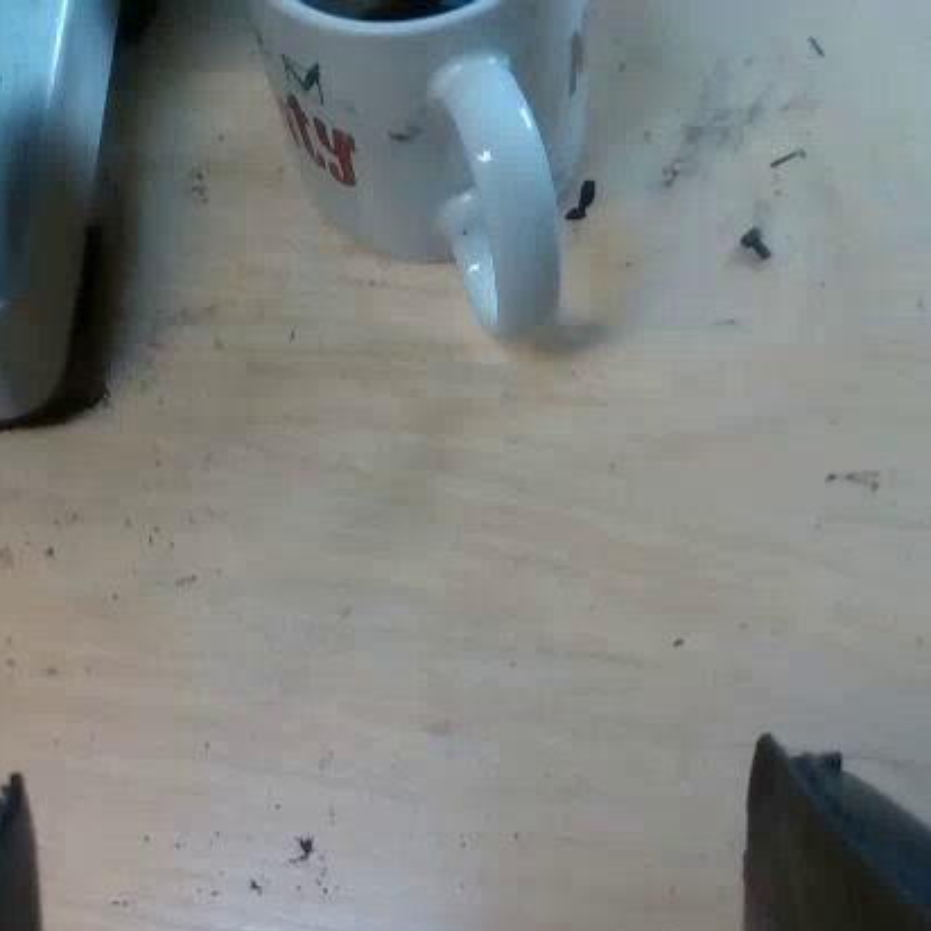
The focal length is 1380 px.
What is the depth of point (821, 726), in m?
0.33
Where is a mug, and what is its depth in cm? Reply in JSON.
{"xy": [412, 114], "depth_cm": 32.2}
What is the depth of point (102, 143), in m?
0.41
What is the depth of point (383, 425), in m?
0.37
